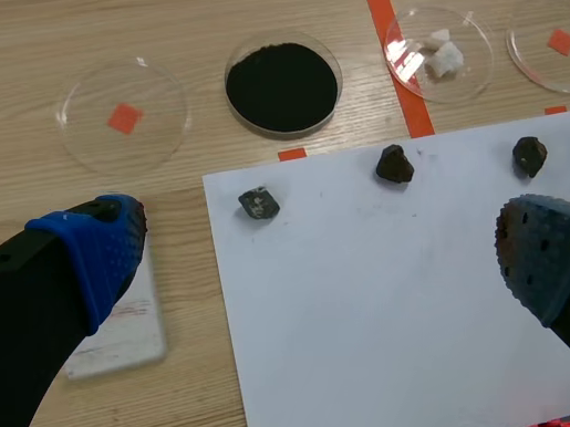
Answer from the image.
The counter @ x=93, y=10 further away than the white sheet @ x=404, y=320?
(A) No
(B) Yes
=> B
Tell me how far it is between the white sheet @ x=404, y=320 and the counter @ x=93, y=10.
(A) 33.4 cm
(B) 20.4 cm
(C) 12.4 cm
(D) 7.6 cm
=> A
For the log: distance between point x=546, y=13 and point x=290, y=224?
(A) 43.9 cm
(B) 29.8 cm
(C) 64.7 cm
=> B
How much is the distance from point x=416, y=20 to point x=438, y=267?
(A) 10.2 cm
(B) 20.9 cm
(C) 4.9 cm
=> B
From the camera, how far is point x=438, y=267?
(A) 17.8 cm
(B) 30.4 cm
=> B
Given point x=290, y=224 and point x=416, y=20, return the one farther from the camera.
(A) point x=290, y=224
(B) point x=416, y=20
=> B
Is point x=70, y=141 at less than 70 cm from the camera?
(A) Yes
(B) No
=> A
